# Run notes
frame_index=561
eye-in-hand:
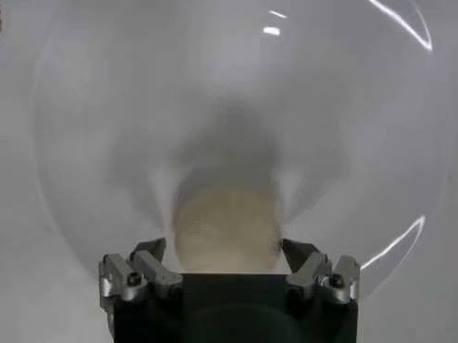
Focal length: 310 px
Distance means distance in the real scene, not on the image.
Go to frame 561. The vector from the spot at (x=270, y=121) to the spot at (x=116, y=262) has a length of 16.8 cm.
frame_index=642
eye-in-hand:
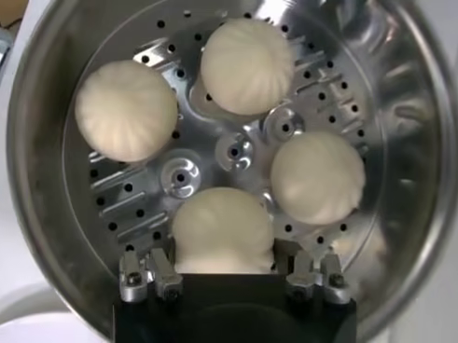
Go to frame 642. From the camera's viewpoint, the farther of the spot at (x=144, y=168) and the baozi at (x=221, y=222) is the spot at (x=144, y=168).
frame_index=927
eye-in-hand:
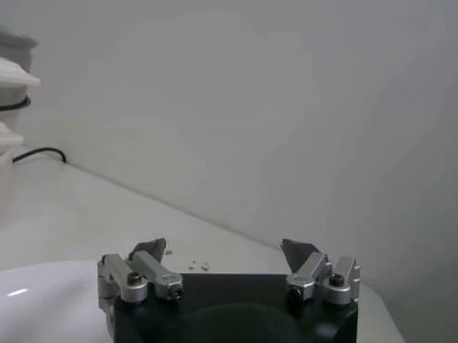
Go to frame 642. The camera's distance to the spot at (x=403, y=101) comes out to 24.8 cm.
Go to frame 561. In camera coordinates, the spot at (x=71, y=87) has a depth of 22.3 cm.
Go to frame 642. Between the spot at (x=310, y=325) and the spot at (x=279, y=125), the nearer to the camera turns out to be the spot at (x=310, y=325).
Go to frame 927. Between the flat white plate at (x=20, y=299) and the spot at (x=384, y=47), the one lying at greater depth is the spot at (x=384, y=47).
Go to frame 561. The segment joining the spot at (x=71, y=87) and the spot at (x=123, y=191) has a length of 8.9 cm.
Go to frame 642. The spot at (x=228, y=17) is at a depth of 27.0 cm.
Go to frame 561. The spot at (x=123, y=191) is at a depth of 24.2 cm.
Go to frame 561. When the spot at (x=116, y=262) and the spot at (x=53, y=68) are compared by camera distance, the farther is the spot at (x=53, y=68).
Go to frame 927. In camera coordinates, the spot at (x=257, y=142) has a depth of 52.2 cm.
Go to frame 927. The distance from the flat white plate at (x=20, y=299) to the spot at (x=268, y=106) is 41.4 cm.
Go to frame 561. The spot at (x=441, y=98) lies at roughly 27.3 cm from the camera.
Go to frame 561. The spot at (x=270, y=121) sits 25.5 cm from the camera.
